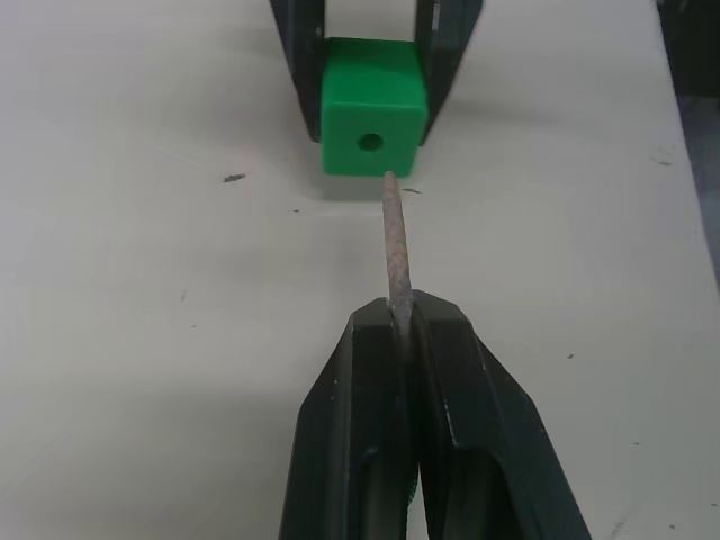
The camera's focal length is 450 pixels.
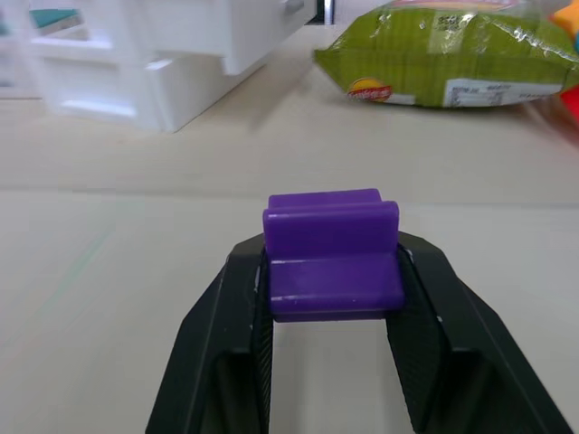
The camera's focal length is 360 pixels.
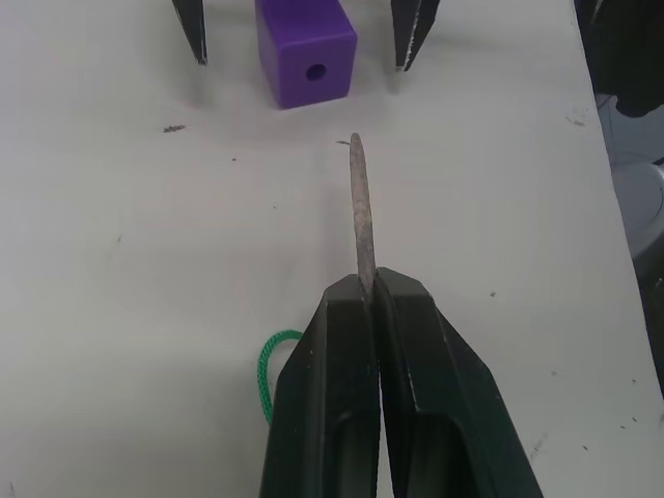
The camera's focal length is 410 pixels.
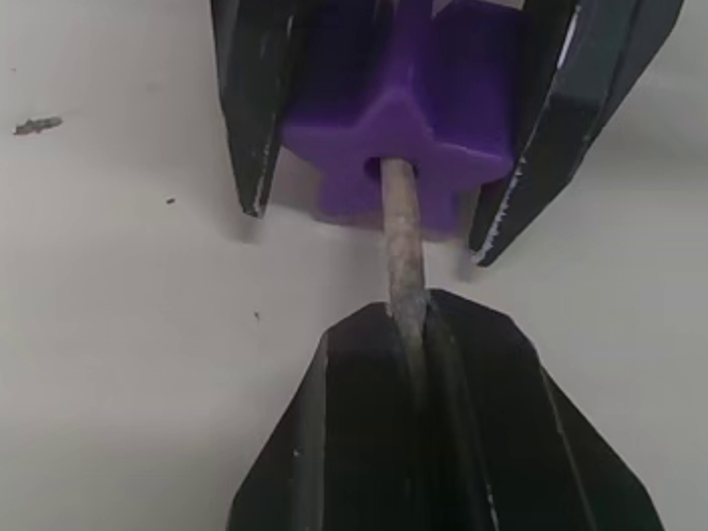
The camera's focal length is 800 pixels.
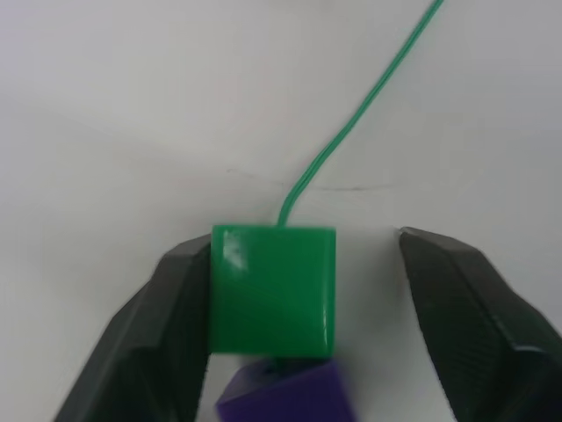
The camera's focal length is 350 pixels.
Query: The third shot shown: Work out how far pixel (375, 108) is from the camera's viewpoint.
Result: In camera coordinates, pixel (375, 108) has a depth of 16.6 centimeters.
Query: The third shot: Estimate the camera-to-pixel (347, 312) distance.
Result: The camera is separated from pixel (347, 312) by 7.4 centimeters.
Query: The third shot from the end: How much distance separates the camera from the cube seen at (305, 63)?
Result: The camera is separated from the cube seen at (305, 63) by 14.4 centimeters.
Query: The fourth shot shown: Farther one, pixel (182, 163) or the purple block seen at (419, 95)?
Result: As for pixel (182, 163) and the purple block seen at (419, 95), the farther away is pixel (182, 163).
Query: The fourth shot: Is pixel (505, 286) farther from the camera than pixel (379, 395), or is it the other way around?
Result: Of pixel (505, 286) and pixel (379, 395), the one farther from the camera is pixel (505, 286).
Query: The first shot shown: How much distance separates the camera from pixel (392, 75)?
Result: The z-distance from the camera to pixel (392, 75) is 12.2 centimeters.
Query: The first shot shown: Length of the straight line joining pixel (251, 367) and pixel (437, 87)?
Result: A string stretched from pixel (251, 367) to pixel (437, 87) would measure 9.2 centimeters.
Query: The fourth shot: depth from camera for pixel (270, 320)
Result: Measured from the camera, pixel (270, 320) is 11.2 centimeters away.
